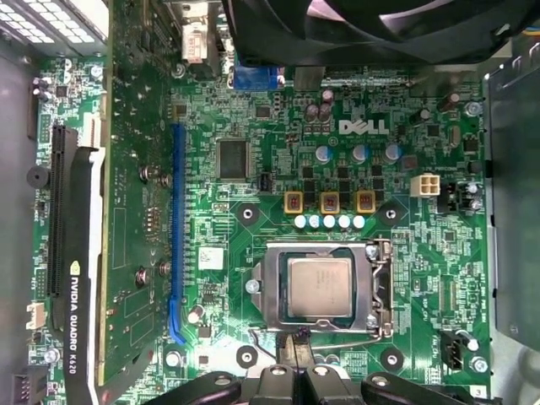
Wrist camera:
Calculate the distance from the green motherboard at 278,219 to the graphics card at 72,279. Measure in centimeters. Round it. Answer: It's about 10 cm.
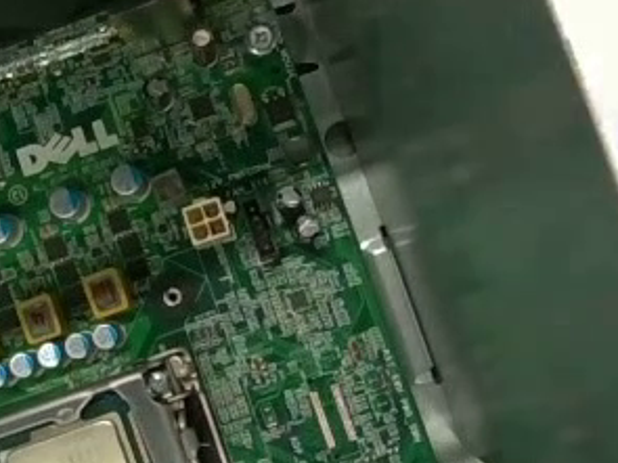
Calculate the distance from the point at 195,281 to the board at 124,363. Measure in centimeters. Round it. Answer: It's about 3 cm.
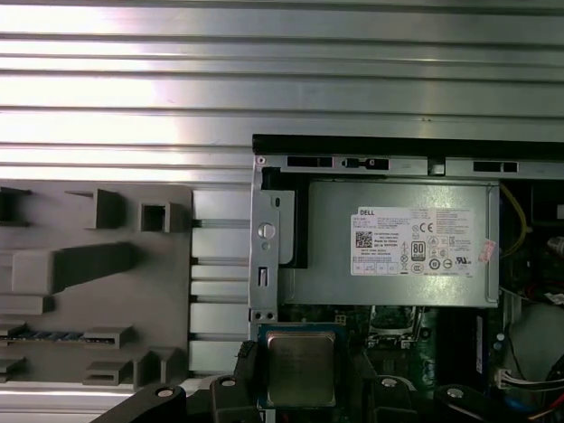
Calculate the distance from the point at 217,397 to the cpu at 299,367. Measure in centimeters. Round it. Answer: It's about 6 cm.
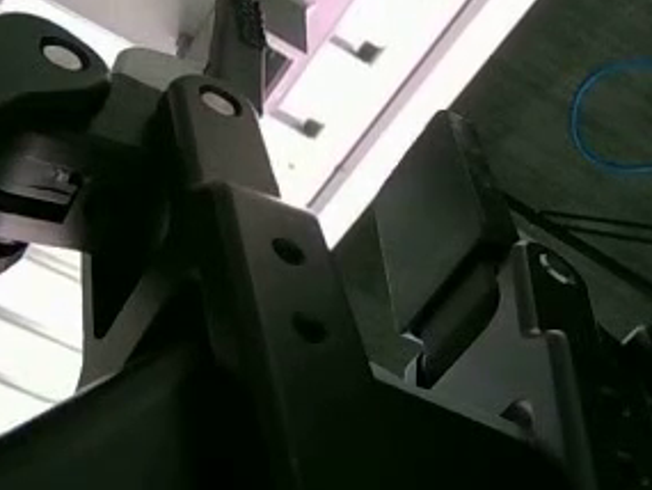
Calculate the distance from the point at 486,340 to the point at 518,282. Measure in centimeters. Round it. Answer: It's about 1 cm.
